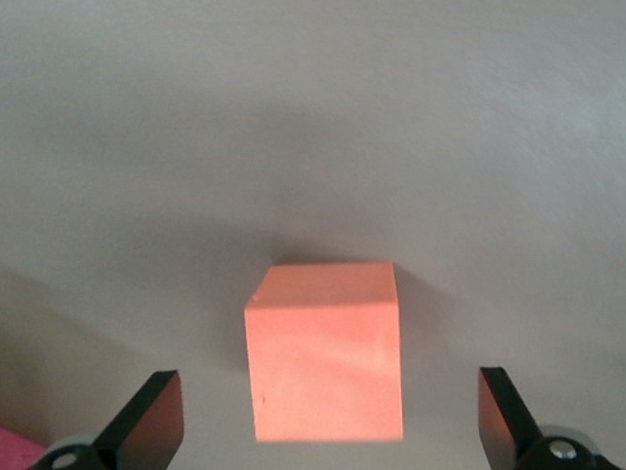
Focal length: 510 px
**Question:** What's the horizontal offset of the orange foam cube located at (x=326, y=349) from the tool tip in this view? A rough figure will do. Write numbers in words.
**Answer:** Left four millimetres.

**Question:** What is the forward (approach-axis) distance from the jaw tips to the orange foam cube located at (x=326, y=349)? A rough figure will do. Write numbers in words.
**Answer:** Forty millimetres.

